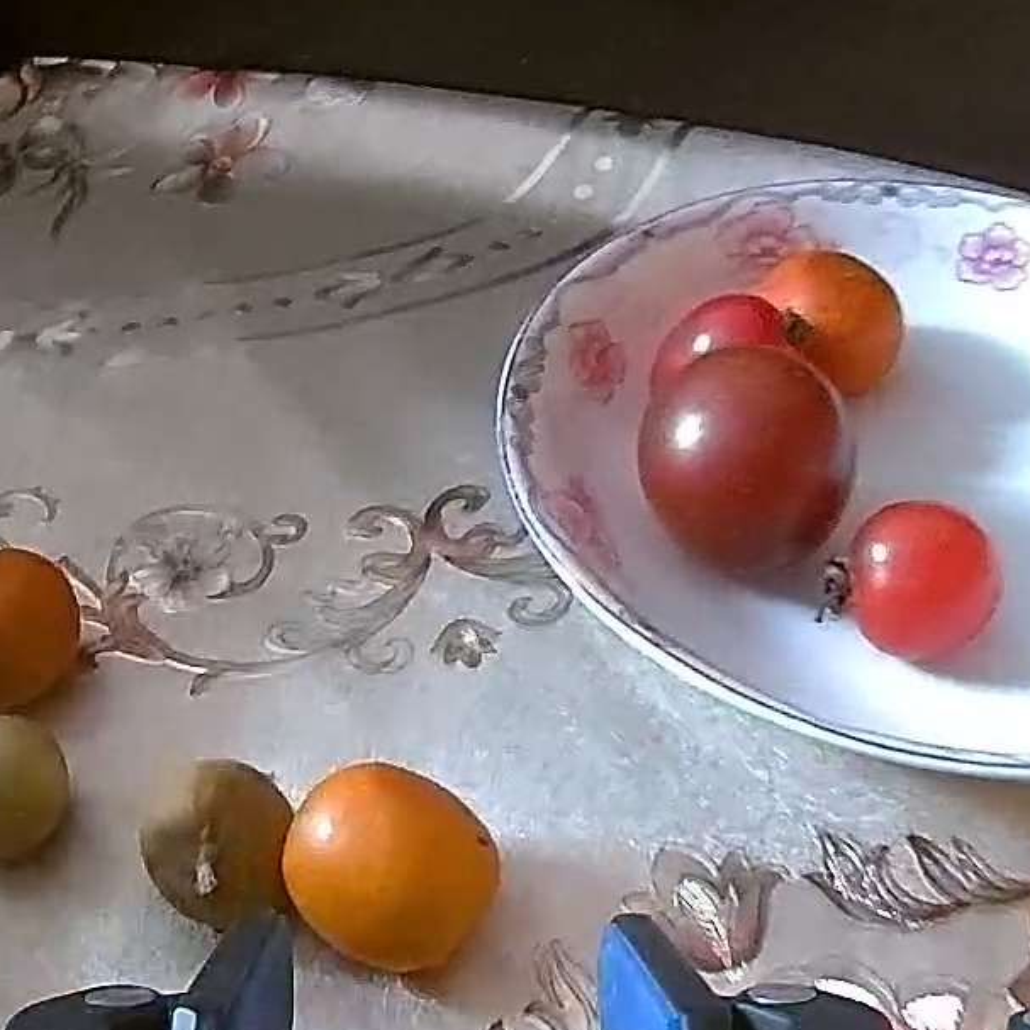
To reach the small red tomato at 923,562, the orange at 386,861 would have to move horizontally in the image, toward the right.
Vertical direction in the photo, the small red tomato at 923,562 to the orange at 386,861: down.
